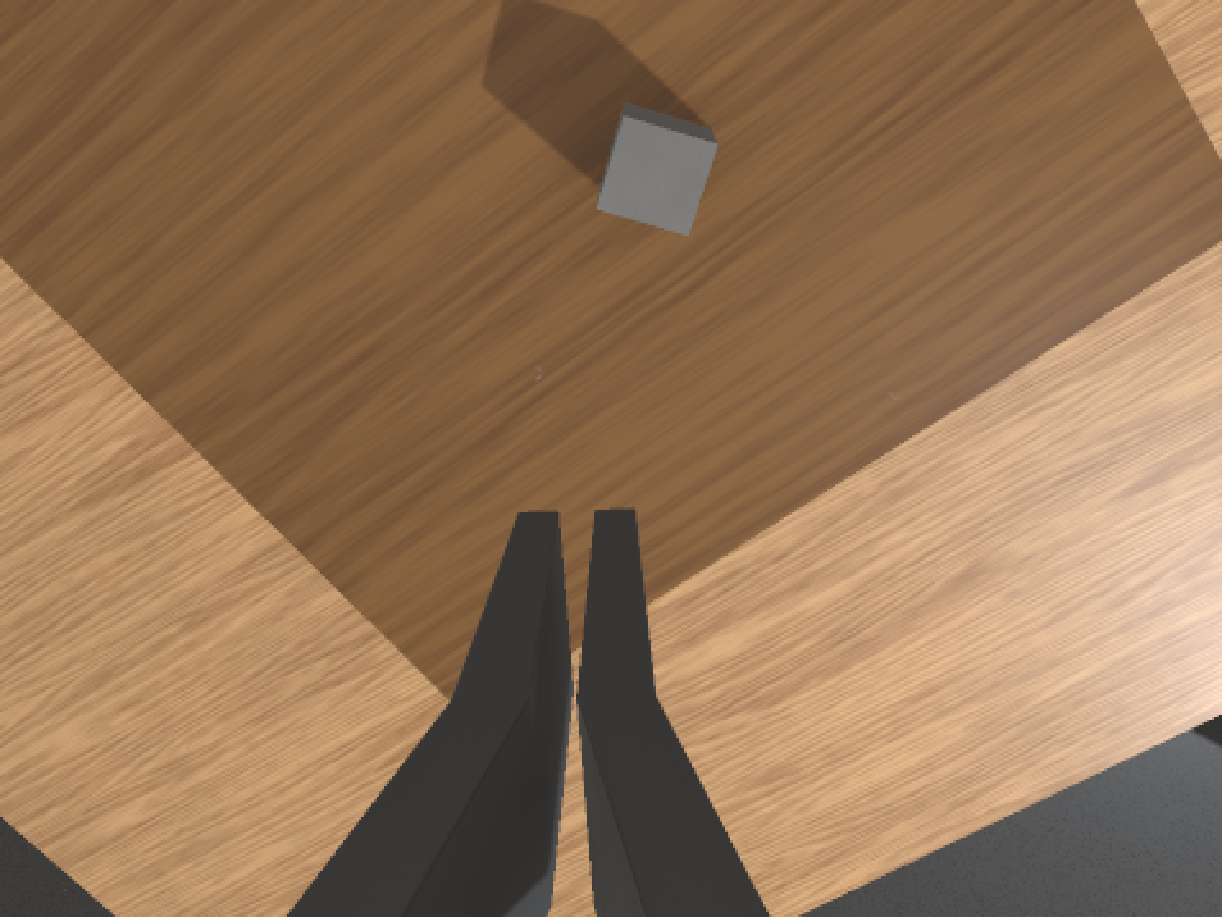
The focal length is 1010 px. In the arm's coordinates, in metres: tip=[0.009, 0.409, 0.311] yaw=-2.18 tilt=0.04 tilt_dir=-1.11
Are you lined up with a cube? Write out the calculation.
Cube: at (657, 170)
Going straight down, the gripper lands at: (618, 166)
Gap right in the picture ≈ 0.013 m
Gap up in the picture ≈ -0.002 m
Picture right, in the arm's axes = (cos(yaw), sin(yaw)) = (cos(-2.18), sin(-2.18)) = (-0.572, -0.820)
Picture up, in the arm's axes = (-sin(yaw), cos(yaw)) = (0.820, -0.572)
Move = gap right × picture right + gap up × picture up = 0.013 × (-0.572, -0.820) + (-0.002) × (0.820, -0.572) = (-0.009, -0.010) m
Goal = tip + move = (0.009, 0.409) + (-0.009, -0.010) = (0.000, 0.399) m
Length of the move = √((-0.009)² + (-0.010)²) = 0.013 m
Lined up (within 0.02 m)? 0.013 < 0.02, so yes
